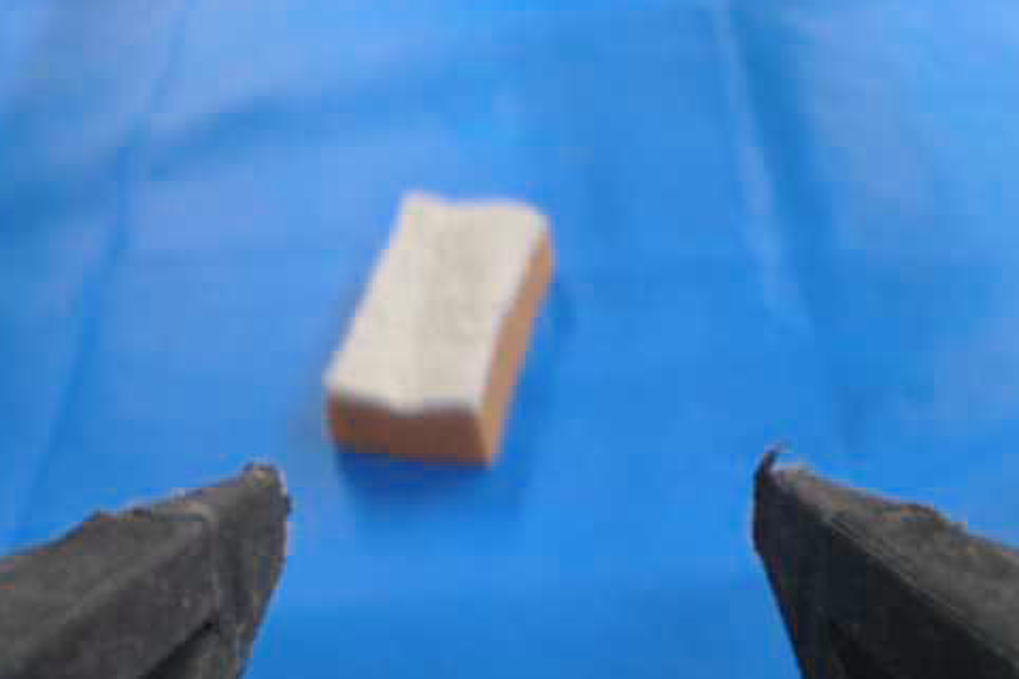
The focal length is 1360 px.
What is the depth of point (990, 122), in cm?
57.1
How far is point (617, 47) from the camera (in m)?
0.635
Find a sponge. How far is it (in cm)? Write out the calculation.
Position in the image: (424, 369)
Endpoints: (361, 304), (524, 352)
Size in the image = √((524 − 361)² + (352 − 304)²) = 170 px
Real size ≈ 6.1 cm
Distance from the camera = focal length × real size / size in the image = 1360 × 6.1 / 170 = 48.8 cm
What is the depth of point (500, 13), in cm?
66.6
